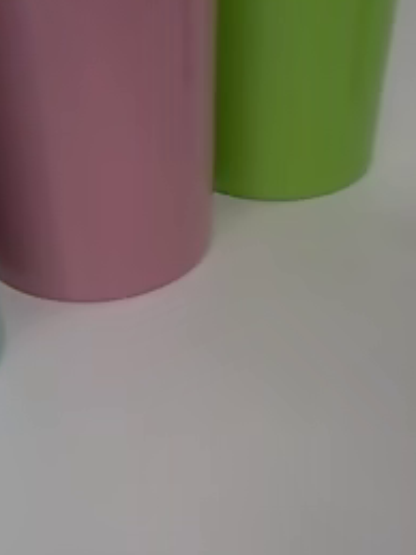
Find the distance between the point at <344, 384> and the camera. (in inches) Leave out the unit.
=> 17
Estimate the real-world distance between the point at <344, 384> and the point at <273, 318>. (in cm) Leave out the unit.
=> 6
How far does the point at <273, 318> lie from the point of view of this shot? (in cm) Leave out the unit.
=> 47
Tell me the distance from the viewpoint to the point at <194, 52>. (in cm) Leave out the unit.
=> 43
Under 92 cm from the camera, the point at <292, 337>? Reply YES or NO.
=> YES
